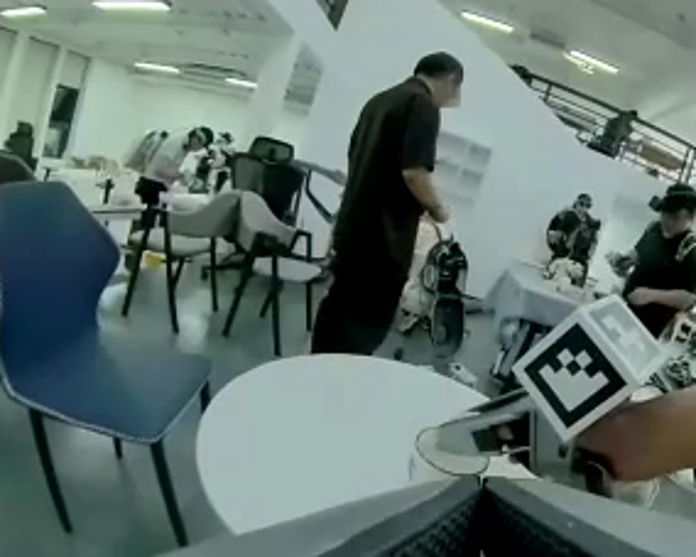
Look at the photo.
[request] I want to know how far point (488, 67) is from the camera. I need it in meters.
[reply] About 4.467 m
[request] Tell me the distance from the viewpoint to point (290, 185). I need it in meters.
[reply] About 3.327 m
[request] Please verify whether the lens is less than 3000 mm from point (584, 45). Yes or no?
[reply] No
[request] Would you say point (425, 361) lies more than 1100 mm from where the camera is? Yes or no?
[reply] Yes
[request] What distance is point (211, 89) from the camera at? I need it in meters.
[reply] About 7.433 m
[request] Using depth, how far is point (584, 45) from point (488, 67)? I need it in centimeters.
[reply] About 499.1 cm
